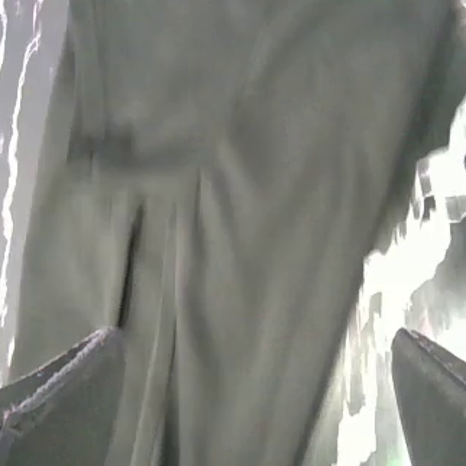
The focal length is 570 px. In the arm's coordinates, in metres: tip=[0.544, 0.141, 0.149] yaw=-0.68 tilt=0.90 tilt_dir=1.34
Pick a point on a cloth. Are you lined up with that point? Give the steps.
Cloth: at (243, 83)
Where the gripper would land, going straight down: (396, 285)
Offset right in the picture ≈ -0.080 m
Offset up in the picture ≈ 0.102 m
Picture right, in the arm's axes = (cos(yaw), sin(yaw)) = (cos(-0.68), sin(-0.68)) = (0.778, -0.629)
Picture up, in the arm's axes = (-sin(yaw), cos(yaw)) = (0.629, 0.778)
Move = offset right × picture right + offset up × picture up = -0.080 × (0.778, -0.629) + 0.102 × (0.629, 0.778) = (0.002, 0.130) m
Goal = tip + move = (0.544, 0.141) + (0.002, 0.130) = (0.546, 0.271) m
Distance to move = √(0.002² + 0.130²) = 0.130 m
Lined up (within 0.02 m)? 0.130 ≥ 0.02, so no
